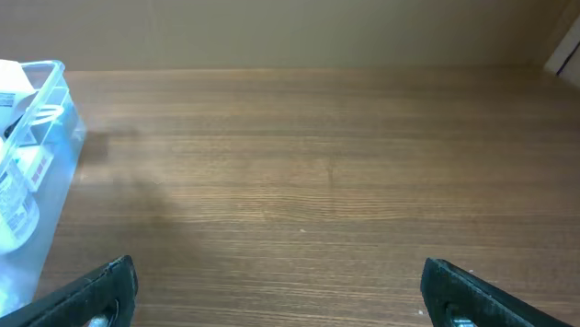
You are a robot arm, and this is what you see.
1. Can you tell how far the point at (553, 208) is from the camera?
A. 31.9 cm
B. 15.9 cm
A.
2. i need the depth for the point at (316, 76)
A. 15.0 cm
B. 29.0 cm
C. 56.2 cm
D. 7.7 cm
C.
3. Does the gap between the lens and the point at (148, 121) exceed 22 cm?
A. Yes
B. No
A.
